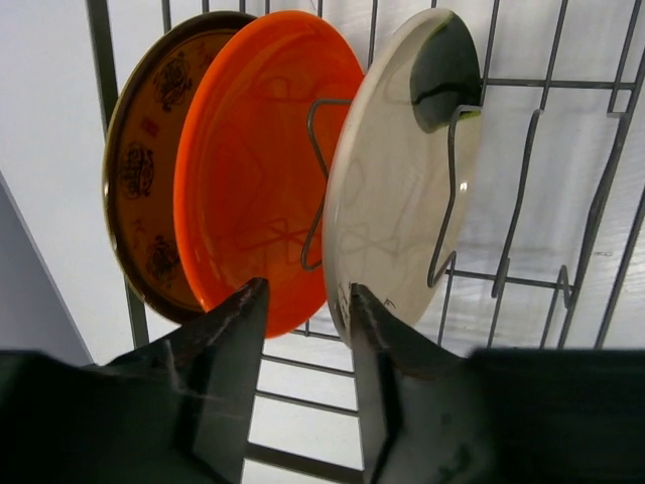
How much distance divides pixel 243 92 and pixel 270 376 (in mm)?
244

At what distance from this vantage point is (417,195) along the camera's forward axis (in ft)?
0.647

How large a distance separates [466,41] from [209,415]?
7.10 inches

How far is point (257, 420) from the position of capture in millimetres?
350

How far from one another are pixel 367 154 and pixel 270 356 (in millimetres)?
226

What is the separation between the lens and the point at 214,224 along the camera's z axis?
6.25 inches

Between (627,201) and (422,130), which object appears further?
(627,201)

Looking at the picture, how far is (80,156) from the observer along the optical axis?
1.013 ft

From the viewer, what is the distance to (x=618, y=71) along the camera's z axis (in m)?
0.205

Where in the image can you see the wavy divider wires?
(312, 131)

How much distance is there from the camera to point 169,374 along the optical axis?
62mm

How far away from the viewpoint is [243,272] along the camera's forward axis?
176 mm

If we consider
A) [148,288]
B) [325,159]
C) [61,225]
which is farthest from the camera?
[61,225]

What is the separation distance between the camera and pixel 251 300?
120mm

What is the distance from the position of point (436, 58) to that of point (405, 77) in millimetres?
25

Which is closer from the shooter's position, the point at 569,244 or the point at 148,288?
the point at 148,288

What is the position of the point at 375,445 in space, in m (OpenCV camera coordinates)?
(0.010, 0.038, 0.075)

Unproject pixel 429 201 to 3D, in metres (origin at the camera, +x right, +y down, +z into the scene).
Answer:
(0.057, -0.024, 0.210)
